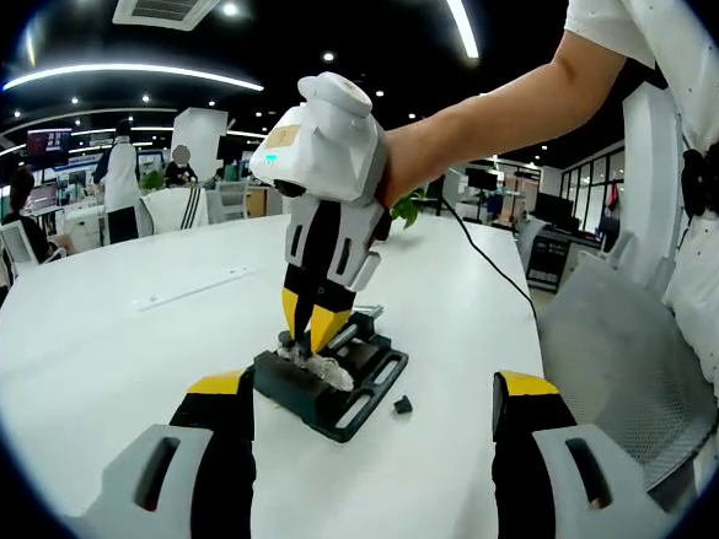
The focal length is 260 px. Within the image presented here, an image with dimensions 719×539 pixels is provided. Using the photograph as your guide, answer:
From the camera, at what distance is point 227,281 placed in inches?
19.17

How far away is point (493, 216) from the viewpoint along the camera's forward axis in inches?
209.60

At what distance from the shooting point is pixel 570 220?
100.28 inches

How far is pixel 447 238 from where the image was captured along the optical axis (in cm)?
113.0

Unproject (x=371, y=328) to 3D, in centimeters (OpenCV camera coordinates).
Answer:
(1.5, 7.5, 32.3)

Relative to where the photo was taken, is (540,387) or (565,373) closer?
(540,387)

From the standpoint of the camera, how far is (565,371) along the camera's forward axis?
0.812 feet

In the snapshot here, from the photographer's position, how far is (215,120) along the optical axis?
4580mm

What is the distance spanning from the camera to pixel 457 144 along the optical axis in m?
0.176

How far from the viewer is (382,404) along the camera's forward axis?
23.8cm

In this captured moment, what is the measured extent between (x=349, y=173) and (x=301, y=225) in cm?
7.8

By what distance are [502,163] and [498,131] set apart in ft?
23.089

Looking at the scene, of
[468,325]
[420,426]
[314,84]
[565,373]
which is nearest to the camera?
[314,84]

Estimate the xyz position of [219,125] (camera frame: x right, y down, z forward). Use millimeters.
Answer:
(-3266, -3277, 4676)

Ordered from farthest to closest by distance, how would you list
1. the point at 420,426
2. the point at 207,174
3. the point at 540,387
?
1. the point at 207,174
2. the point at 420,426
3. the point at 540,387

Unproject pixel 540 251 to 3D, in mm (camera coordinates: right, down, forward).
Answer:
(2210, -218, 2623)

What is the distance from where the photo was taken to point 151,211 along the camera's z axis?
80.3cm

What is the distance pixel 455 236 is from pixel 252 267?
0.967 metres

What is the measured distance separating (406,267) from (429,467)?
0.542m

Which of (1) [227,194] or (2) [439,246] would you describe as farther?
(1) [227,194]

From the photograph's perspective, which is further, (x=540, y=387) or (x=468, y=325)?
(x=468, y=325)

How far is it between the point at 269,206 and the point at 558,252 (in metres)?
5.417

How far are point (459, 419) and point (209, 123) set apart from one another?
6506 millimetres
